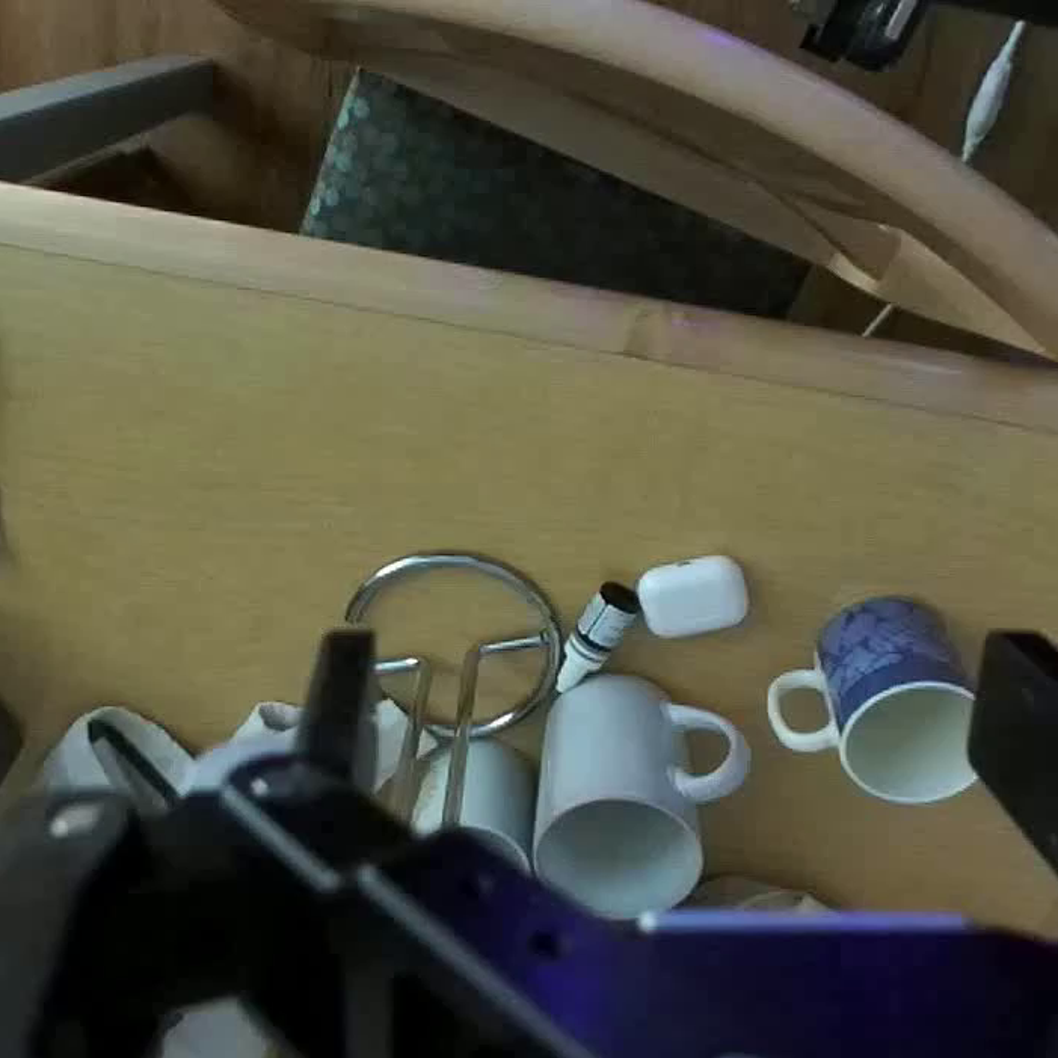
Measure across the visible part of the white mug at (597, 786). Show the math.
True span: about 10.0 cm
Opposite edges: (542, 761), (697, 832)
Span in the image = sqrt((697 - 542)^2 + (832 - 761)^2) = 170 px
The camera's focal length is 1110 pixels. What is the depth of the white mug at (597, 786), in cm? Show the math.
Distance = focal length * true span / span in the image = 1110 * 10.0 / 170 = 65.3 cm
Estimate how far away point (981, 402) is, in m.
0.578
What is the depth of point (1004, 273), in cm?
52.5
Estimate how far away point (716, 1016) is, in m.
0.075
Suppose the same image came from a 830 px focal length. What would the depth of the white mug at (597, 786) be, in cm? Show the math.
Distance = focal length * true span / span in the image = 830 * 10.0 / 170 = 48.8 cm
